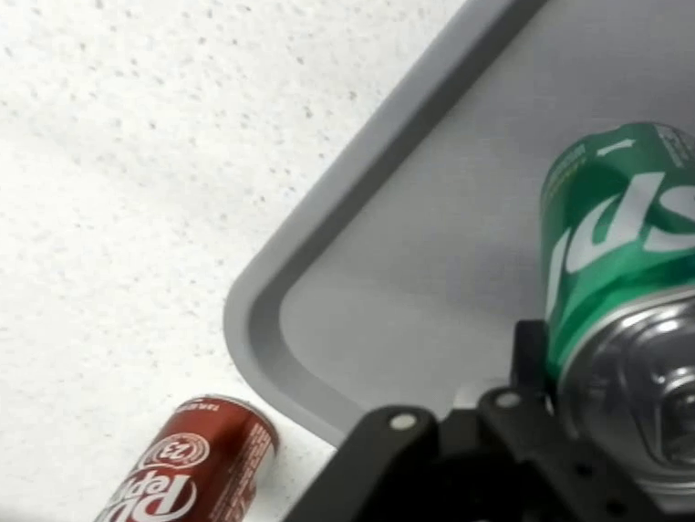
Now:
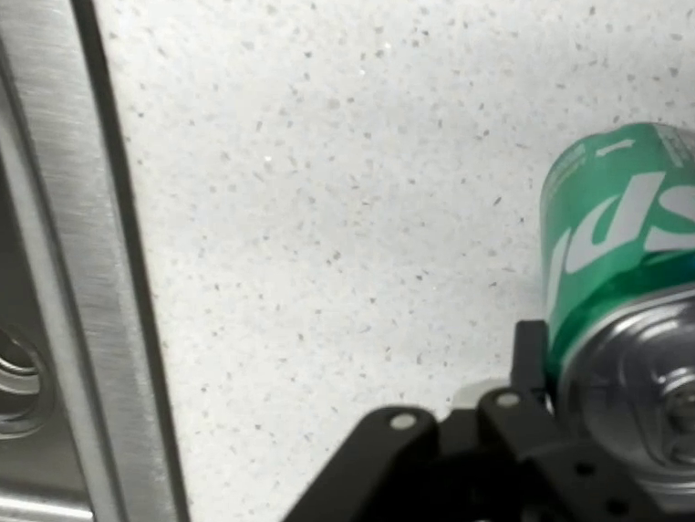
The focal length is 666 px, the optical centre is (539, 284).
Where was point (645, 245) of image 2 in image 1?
moved
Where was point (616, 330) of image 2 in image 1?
moved
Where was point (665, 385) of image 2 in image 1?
moved
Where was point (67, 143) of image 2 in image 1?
out of view
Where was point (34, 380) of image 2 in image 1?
out of view
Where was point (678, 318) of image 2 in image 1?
moved
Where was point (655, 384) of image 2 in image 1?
moved
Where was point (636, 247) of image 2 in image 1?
moved
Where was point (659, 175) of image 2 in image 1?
moved
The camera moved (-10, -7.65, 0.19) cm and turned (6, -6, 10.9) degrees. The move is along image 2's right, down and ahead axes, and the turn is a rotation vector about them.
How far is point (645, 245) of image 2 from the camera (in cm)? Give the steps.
Same point in image 1: it moved, so can't triangulate
Depth by eye ≈ 13.9 cm
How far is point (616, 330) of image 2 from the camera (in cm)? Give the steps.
Same point in image 1: it moved, so can't triangulate
Depth by eye ≈ 13.0 cm
